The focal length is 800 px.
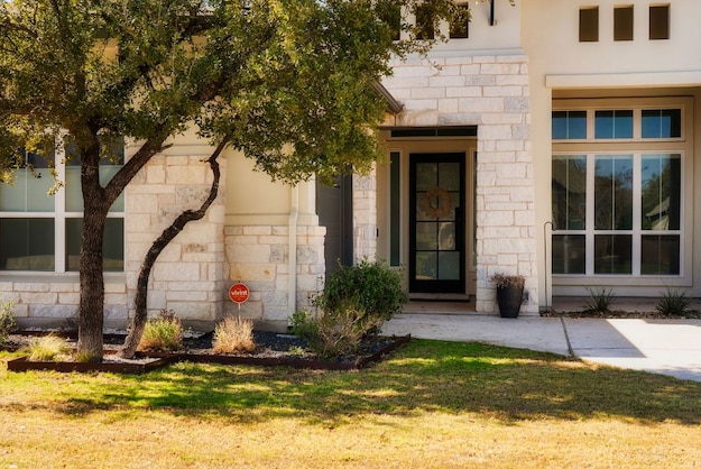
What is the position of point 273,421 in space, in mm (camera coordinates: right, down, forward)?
(-569, 1373, 5850)

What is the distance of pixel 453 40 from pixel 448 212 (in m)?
3.55

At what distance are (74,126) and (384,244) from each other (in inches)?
324

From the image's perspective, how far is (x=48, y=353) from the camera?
26.0 ft

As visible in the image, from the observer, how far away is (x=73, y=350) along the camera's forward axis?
27.2 feet

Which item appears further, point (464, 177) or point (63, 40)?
point (464, 177)

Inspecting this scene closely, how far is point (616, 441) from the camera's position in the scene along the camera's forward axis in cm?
527

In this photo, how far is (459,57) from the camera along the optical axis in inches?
497

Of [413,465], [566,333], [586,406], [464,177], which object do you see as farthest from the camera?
[464,177]

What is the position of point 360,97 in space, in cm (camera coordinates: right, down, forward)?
(8, -115, 666)

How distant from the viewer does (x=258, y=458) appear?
489cm

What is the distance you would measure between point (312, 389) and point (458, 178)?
28.9ft

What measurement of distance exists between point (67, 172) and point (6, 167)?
8.57ft

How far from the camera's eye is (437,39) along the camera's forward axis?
42.8 ft

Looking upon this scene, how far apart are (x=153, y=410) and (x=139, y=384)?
3.39 feet

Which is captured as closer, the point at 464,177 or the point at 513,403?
the point at 513,403

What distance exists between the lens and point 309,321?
9174mm

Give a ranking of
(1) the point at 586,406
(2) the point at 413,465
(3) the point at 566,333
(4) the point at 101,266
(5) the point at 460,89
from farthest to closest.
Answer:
(5) the point at 460,89 → (3) the point at 566,333 → (4) the point at 101,266 → (1) the point at 586,406 → (2) the point at 413,465

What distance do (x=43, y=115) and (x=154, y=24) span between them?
4.52 ft

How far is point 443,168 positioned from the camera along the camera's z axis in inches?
595

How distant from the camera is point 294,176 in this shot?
299 inches

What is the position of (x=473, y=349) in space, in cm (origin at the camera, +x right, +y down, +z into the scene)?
(143, 133, 919)

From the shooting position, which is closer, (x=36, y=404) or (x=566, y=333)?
(x=36, y=404)
